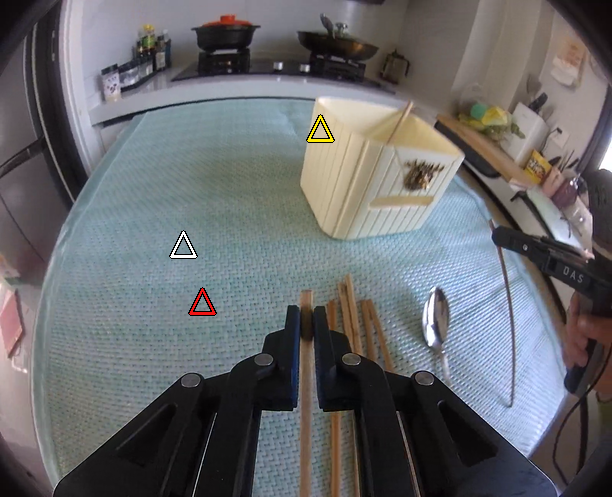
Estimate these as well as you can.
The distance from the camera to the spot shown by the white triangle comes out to 23.1 cm.
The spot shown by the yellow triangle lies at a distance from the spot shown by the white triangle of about 19.0 cm.
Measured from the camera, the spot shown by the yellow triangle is 22.2 cm away.
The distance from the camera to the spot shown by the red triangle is 19.7 cm.
